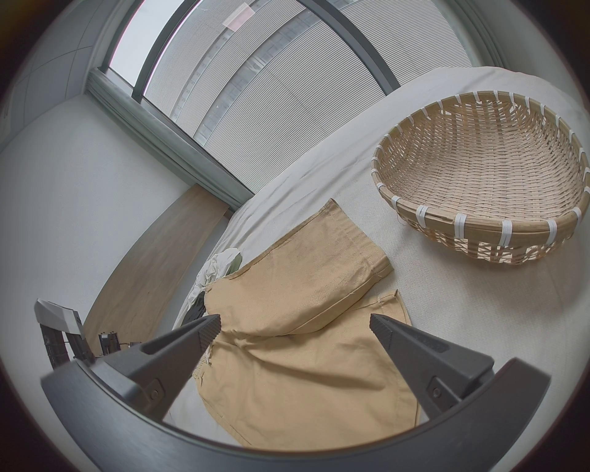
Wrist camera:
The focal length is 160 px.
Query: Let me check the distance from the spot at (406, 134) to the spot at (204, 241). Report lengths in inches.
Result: 50.7 inches
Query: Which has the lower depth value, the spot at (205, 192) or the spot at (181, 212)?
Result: The spot at (181, 212)
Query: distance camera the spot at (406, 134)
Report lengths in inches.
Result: 7.7 inches
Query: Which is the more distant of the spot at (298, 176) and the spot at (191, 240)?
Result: The spot at (191, 240)
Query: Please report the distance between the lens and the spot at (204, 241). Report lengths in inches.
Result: 44.3 inches
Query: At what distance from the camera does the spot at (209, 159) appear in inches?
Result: 45.7 inches
